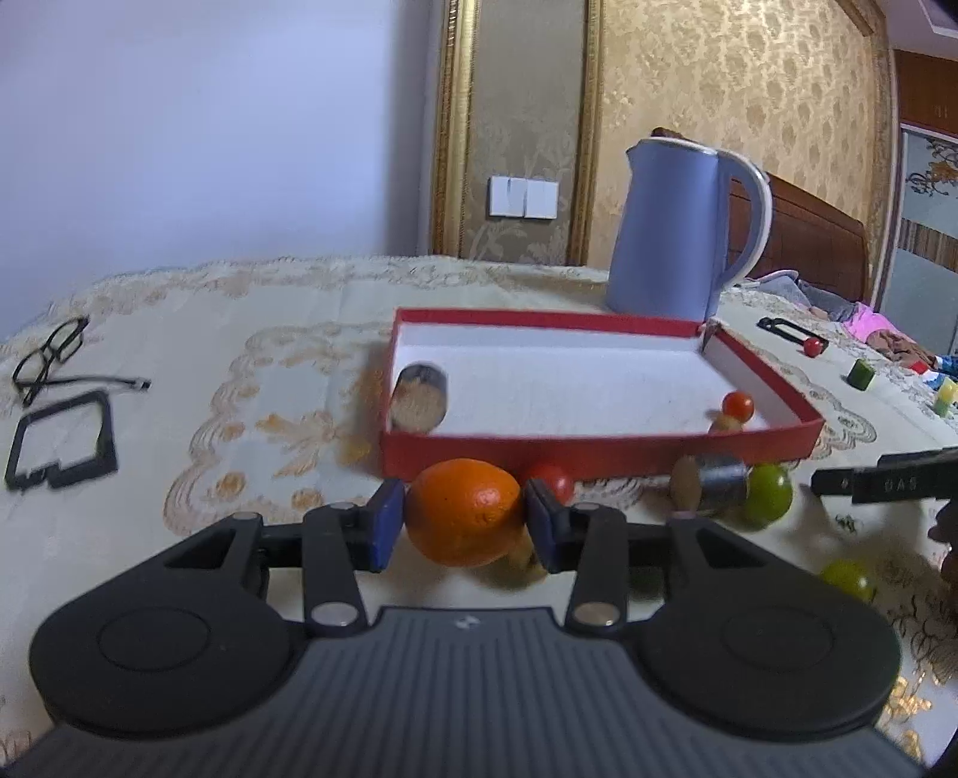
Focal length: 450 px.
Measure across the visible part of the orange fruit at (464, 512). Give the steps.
Actual size ~ 3.5 cm
Opposite edges: (464, 458), (464, 566)
Size in the image = 566 - 458 = 108 px
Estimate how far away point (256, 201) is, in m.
0.834
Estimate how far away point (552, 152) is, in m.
0.941
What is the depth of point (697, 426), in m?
0.304
